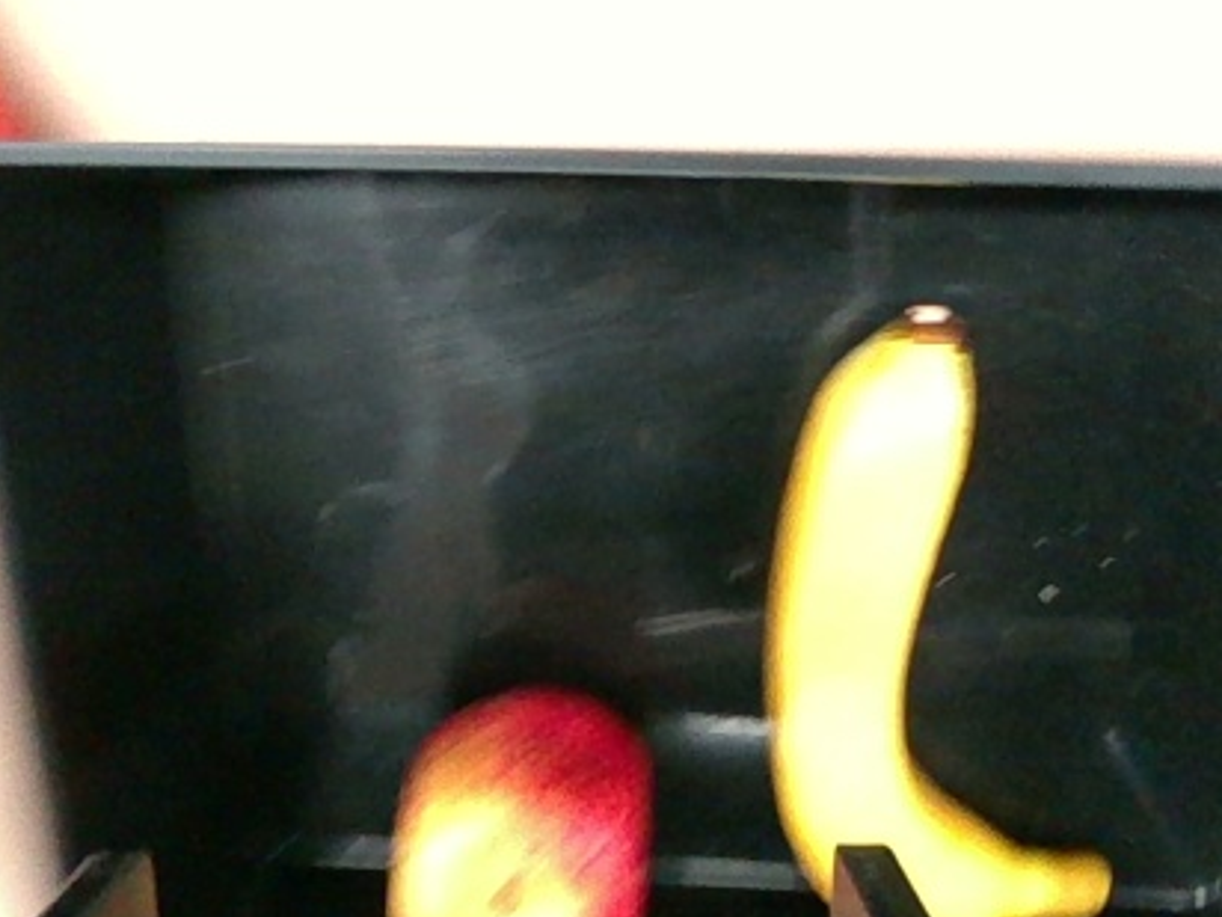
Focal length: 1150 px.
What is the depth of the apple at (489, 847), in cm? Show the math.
Real size ≈ 6.8 cm
Opposite edges: (392, 842), (650, 857)
Size in pixels = sqrt((650 - 392)^2 + (857 - 842)^2) = 258 px
Distance = focal length * real size / size in pixels = 1150 * 6.8 / 258 = 30.3 cm
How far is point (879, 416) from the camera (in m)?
0.27
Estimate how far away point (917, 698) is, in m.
0.33
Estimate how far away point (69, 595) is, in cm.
26.1
